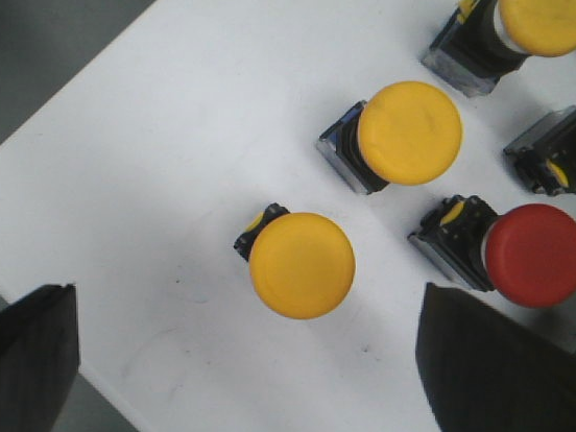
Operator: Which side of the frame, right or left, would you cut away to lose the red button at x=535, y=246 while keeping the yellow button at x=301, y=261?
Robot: right
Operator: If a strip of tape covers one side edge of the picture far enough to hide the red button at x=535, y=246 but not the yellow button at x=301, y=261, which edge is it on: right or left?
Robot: right
